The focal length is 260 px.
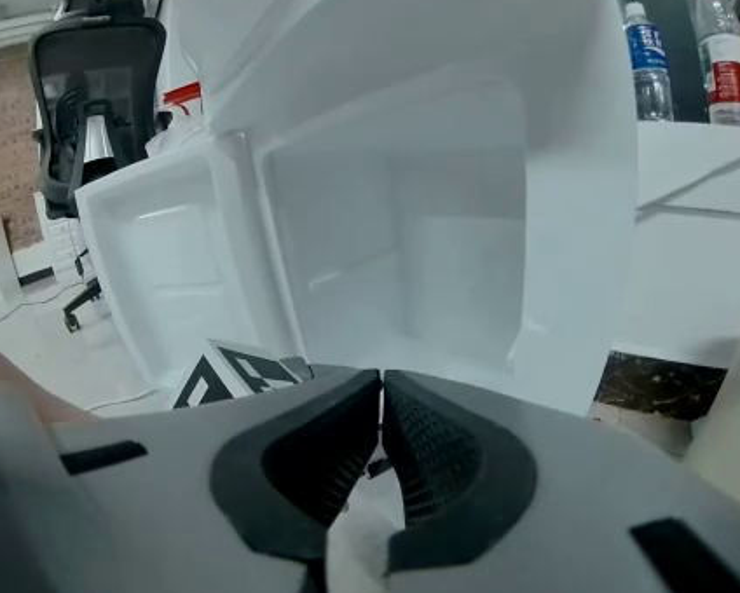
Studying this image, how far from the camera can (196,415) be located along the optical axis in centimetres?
7.0

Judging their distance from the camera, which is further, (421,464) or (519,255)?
(519,255)

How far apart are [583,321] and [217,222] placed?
1.111 feet

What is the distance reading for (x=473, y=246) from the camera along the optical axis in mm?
283

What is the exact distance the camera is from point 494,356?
1.075 ft

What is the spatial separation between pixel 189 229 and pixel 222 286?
8.4cm

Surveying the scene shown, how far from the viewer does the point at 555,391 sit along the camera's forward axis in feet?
0.361

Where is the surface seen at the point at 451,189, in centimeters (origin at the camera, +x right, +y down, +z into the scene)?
(9.1, -11.9, 27.0)

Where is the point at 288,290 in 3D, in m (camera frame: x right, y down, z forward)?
(-0.089, -0.005, 0.285)

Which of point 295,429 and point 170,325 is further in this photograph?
point 170,325

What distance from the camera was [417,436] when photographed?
0.294 feet

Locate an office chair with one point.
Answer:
[98, 68]

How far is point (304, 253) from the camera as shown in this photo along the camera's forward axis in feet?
0.927

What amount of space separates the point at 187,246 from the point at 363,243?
0.230 metres

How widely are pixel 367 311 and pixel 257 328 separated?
0.487ft

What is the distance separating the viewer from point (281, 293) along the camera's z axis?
11.47 inches

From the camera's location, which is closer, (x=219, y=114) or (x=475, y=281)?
(x=219, y=114)

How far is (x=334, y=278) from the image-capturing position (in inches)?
12.57
